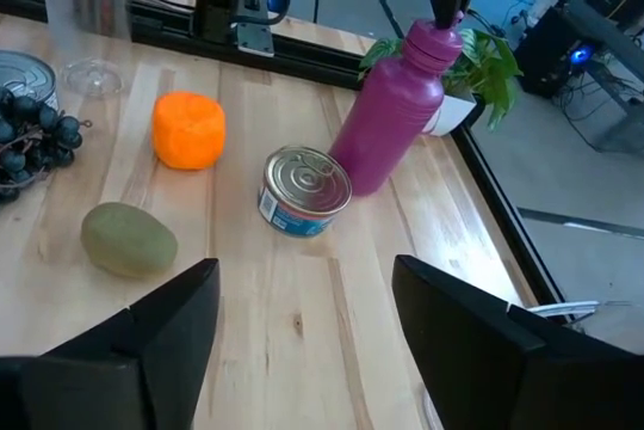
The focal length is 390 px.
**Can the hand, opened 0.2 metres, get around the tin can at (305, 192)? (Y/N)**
Y

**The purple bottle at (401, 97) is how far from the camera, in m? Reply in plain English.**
The purple bottle at (401, 97) lies at roughly 0.335 metres from the camera.

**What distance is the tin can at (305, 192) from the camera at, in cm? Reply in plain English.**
Seen from the camera, the tin can at (305, 192) lies at a depth of 35.8 centimetres.

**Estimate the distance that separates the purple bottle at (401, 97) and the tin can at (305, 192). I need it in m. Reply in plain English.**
Going straight from the purple bottle at (401, 97) to the tin can at (305, 192) covers 0.117 metres.

